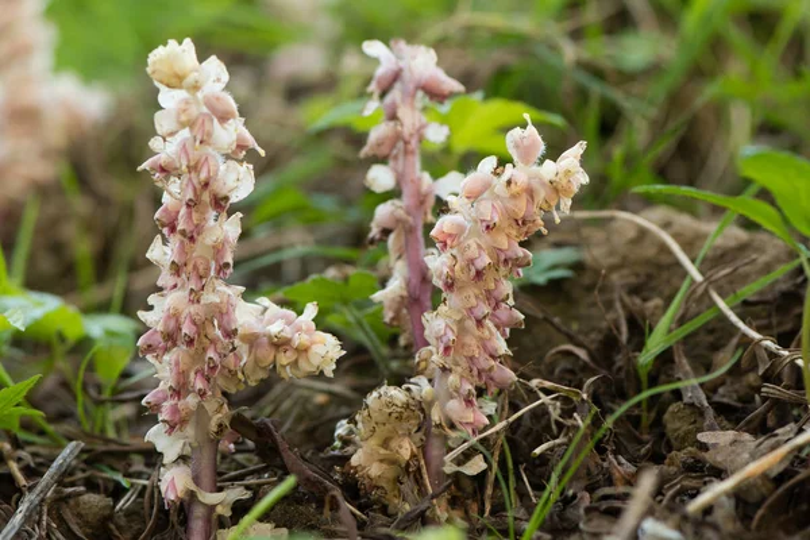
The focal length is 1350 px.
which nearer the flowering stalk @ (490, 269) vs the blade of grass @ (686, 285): the flowering stalk
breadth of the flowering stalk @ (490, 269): 2.4 centimeters
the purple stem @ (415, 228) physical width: 0.5 centimeters
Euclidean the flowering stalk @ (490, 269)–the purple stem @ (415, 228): 4.5 centimeters
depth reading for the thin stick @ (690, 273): 42.8 centimeters
